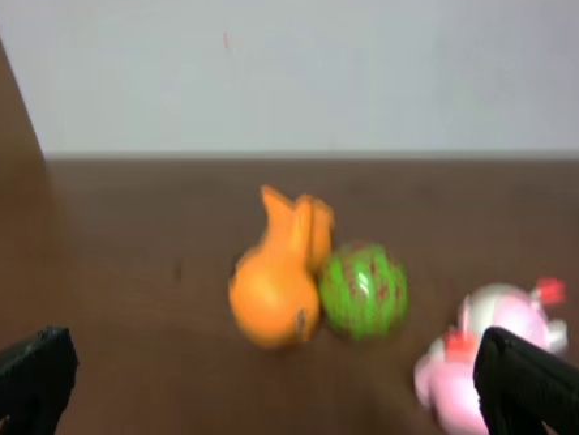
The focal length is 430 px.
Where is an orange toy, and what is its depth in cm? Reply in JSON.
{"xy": [274, 299], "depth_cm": 29.7}
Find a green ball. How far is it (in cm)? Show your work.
Location: (364, 278)
Opposite edges: (321, 296), (405, 284)
Size in the image = sqrt((405 - 321)**2 + (296 - 284)**2) = 85 px
Actual size ~ 6.0 cm
Depth = focal length * actual size / size in the image = 430 * 6.0 / 85 = 30.4 cm
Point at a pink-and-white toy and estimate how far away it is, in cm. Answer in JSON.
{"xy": [501, 306], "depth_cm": 27.5}
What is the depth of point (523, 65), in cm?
52.4
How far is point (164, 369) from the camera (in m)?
0.318
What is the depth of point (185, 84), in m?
0.637
